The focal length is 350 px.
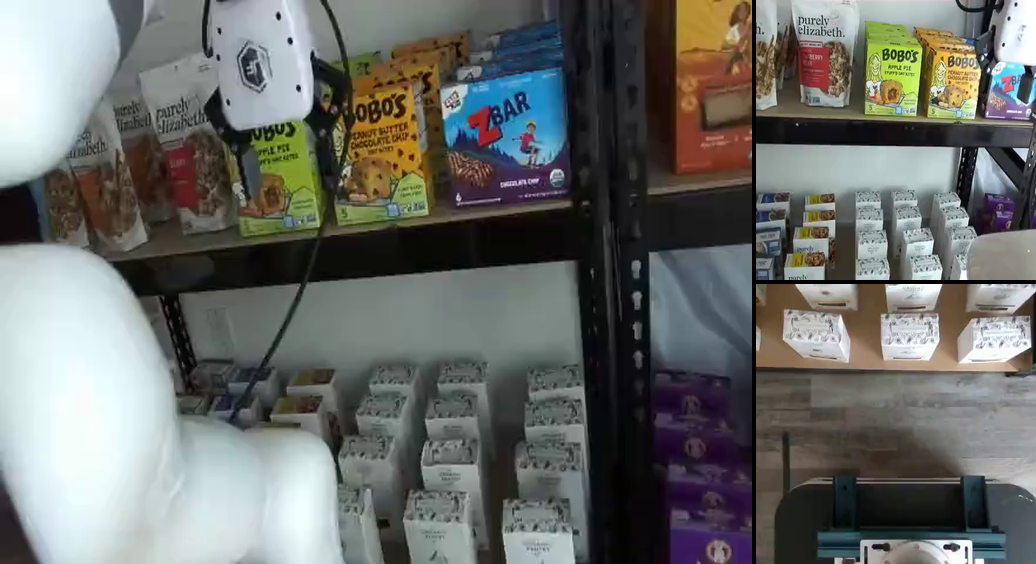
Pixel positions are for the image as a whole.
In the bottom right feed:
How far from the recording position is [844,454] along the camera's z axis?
0.997 metres

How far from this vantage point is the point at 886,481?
2.257ft

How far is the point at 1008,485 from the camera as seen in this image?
674 mm

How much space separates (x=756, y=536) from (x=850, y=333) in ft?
2.062

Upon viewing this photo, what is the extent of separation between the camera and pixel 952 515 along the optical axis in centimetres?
66.4

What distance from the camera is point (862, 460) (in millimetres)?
997

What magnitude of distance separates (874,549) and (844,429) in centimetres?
46.4

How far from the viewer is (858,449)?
3.272ft

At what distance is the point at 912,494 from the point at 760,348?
576 millimetres

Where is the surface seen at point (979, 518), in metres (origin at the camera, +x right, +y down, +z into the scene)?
(0.147, 0.167, 0.629)

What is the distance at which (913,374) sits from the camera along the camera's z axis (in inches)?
39.49

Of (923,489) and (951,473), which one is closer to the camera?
(923,489)

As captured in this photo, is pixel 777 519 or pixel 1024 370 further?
pixel 1024 370

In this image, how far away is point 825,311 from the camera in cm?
94.4

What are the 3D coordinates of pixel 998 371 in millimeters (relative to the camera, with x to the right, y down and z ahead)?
(272, -139, 955)

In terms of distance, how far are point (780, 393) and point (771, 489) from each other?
275mm

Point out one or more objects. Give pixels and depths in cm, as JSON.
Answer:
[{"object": "dark mount", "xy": [907, 518], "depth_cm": 66.2}]
